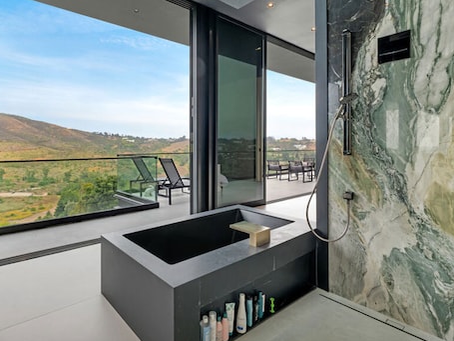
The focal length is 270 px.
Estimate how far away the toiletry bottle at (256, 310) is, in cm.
166.0
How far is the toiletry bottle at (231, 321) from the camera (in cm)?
153.1
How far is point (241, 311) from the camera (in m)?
1.567
